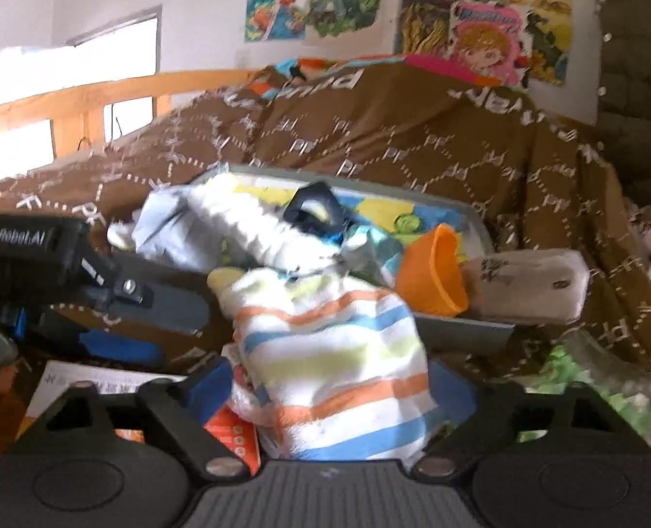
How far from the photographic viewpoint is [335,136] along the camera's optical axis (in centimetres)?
55.4

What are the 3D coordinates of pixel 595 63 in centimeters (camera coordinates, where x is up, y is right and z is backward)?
(60.3, 78.7, -71.5)

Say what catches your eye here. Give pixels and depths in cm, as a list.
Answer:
- shallow grey metal tray (468, 326): 24.7 cm
- fluffy white roll (249, 228): 26.0 cm
- brown patterned quilt (424, 141): 54.5 cm

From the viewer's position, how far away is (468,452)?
57mm

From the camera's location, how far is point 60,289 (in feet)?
0.382

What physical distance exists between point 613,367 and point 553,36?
105.3cm

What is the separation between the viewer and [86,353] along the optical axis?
19.1 centimetres

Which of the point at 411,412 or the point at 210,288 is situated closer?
the point at 411,412

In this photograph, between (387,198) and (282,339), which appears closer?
(282,339)

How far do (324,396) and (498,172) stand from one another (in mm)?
464

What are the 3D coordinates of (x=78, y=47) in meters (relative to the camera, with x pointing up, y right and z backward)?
(1.312, -1.481, -1.490)

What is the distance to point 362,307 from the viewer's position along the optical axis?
222mm

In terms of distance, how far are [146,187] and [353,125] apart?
0.333 metres

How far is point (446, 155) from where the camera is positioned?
0.526m

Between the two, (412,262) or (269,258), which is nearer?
(269,258)

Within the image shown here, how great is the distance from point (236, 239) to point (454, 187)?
354 millimetres

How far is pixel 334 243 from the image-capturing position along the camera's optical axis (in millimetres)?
289

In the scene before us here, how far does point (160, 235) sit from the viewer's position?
28.3cm
